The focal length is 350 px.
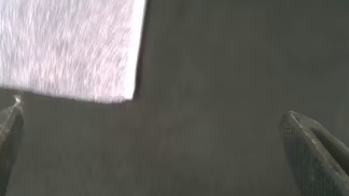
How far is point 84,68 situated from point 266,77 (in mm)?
142

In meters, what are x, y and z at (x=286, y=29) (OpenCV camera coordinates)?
(0.084, -0.051, 0.287)

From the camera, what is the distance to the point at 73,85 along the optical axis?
0.263 m

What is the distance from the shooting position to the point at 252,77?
28.8 cm

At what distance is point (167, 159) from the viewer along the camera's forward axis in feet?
0.938

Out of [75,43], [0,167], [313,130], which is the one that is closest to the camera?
[0,167]

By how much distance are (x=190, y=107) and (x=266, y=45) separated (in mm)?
74

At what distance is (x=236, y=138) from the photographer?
292mm

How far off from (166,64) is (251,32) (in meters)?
0.068

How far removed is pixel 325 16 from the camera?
0.951 ft

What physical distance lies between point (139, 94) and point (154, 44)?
0.129ft

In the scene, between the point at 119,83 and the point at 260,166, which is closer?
the point at 119,83

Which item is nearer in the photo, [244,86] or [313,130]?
[313,130]

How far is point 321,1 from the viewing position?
288 mm

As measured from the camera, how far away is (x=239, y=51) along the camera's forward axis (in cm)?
28.3

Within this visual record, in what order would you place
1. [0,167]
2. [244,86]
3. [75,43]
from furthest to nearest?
[244,86] > [75,43] > [0,167]

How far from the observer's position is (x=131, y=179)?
284mm

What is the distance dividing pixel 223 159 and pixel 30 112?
161 mm

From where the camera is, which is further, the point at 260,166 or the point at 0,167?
the point at 260,166

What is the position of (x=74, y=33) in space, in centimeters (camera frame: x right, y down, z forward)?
(-7.4, -4.8, 25.9)

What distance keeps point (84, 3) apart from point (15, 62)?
0.068 metres

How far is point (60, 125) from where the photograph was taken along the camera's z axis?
0.269m

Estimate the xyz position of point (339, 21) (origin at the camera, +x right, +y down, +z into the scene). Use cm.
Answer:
(12.4, -5.6, 29.2)
